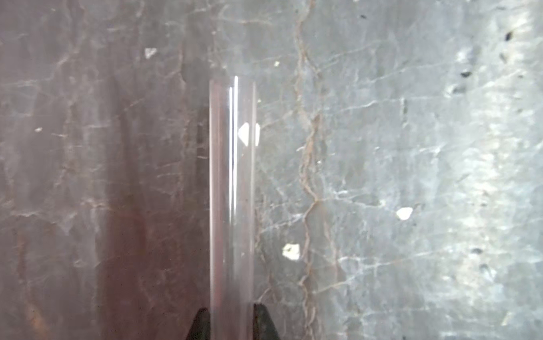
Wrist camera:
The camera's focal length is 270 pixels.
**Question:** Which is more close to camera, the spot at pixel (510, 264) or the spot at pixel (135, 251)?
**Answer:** It looks like the spot at pixel (510, 264) is nearer.

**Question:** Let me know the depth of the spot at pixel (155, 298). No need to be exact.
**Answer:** I'd estimate 13cm.

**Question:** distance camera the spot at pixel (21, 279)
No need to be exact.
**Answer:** The spot at pixel (21, 279) sits about 14cm away.

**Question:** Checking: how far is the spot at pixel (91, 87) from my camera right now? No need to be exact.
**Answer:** That's 12cm.

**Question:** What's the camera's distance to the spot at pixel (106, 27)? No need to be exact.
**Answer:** 12cm, roughly.

